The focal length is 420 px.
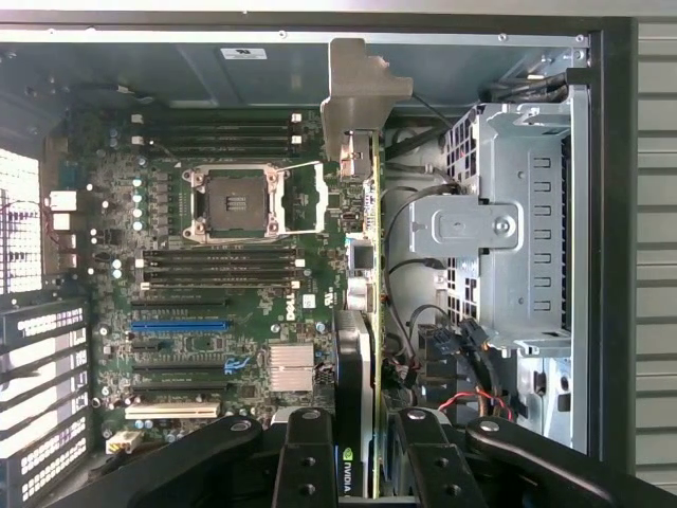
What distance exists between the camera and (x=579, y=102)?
26.2cm

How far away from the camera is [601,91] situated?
0.260 meters

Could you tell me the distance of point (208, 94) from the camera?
1.213 feet

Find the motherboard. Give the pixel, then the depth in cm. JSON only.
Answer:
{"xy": [211, 276], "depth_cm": 39.8}

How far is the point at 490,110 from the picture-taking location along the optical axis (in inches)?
12.83

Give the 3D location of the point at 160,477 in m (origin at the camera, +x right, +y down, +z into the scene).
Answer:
(-0.034, 0.042, 0.078)

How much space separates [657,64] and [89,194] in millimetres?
548

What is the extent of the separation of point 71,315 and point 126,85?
20.7 centimetres

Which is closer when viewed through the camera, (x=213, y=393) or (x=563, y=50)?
(x=563, y=50)

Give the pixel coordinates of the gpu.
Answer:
(358, 348)

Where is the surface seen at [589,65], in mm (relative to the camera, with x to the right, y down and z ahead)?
(161, -124, 263)

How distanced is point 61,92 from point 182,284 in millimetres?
189

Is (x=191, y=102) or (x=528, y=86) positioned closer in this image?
(x=528, y=86)

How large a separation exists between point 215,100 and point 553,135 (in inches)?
11.47

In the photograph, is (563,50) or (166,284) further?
(166,284)

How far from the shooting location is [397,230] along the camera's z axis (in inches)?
16.09

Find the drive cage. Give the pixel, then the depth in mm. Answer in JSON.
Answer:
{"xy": [509, 233], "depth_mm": 329}

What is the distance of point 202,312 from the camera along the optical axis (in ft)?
1.309

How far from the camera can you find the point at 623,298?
0.261 meters

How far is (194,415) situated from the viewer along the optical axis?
0.391m
